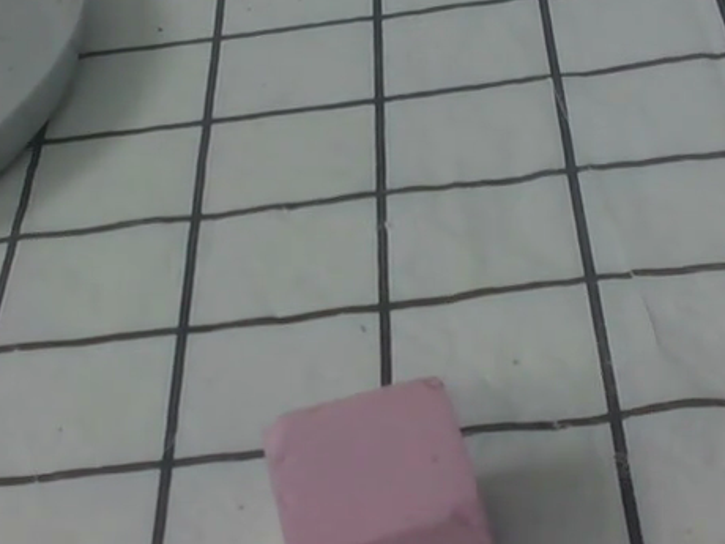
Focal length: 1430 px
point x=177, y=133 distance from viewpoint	39.6cm
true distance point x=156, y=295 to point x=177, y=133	6.4cm
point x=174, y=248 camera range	36.1cm
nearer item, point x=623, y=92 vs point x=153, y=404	Point x=153, y=404
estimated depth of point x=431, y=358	32.0cm
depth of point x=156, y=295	34.9cm
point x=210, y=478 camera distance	30.5cm
